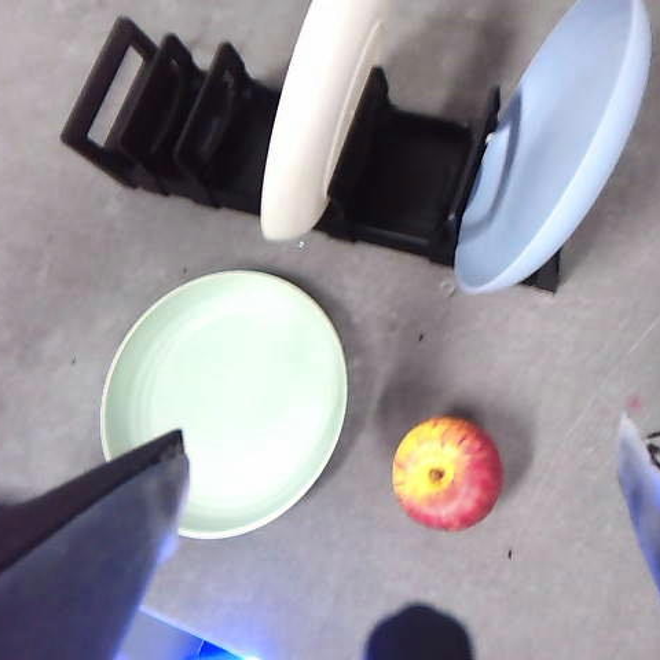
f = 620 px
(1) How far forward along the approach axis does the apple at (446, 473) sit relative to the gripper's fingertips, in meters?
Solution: 0.206 meters
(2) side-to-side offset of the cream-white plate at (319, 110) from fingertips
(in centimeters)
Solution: 4.8 centimeters to the left
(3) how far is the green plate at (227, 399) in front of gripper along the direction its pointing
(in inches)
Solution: 12.5 inches
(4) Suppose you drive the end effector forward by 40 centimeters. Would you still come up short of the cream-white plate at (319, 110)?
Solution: no
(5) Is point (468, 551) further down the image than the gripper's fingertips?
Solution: yes
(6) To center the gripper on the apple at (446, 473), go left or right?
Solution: right
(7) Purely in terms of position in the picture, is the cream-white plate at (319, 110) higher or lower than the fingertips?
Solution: higher
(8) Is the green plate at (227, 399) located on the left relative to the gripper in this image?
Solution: yes
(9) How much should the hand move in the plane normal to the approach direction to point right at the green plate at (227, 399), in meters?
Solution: 0.142 meters to the left / 0.155 meters down
